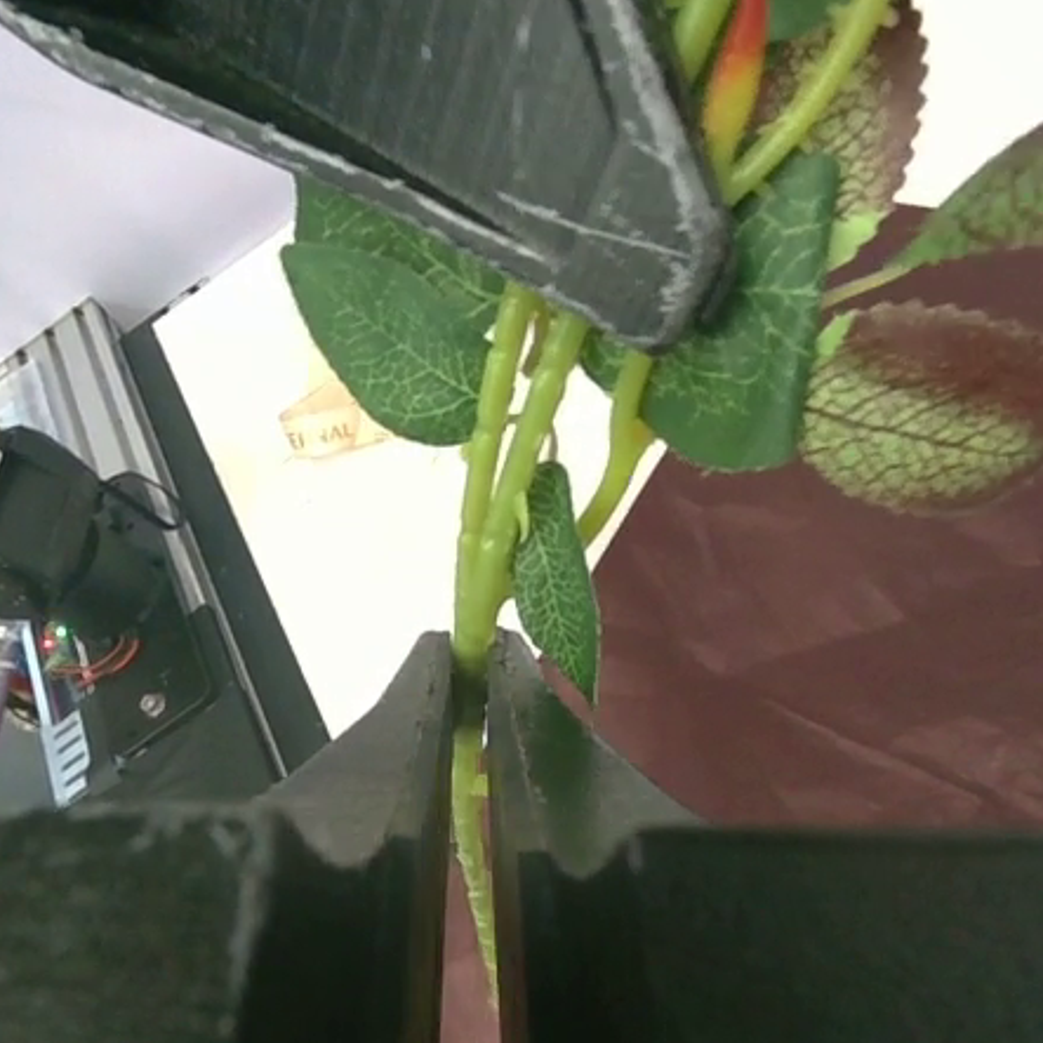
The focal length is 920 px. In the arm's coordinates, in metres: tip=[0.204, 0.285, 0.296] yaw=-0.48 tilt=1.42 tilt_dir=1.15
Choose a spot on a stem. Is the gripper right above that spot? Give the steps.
Stem: at (764, 156)
Going straight down, the gripper lands at: (717, 904)
Error right in the image ≈ 0.056 m
Error up in the image ≈ 0.017 m
Image right, in the arm's axes = (cos(yaw), sin(yaw)) = (cos(-0.48), sin(-0.48)) = (0.887, -0.462)
Image up, in the arm's axes = (-sin(yaw), cos(yaw)) = (0.462, 0.887)
Move = error right * image right + error up * image up = 0.056 * (0.887, -0.462) + 0.017 * (0.462, 0.887) = (0.058, -0.011) m
Goal = tip + move = (0.204, 0.285) + (0.058, -0.011) = (0.262, 0.274) m
Distance to move = sqrt(0.058^2 + (-0.011)^2) = 0.059 m
Lined up (within 0.02 m)? 0.059 >= 0.02, so no
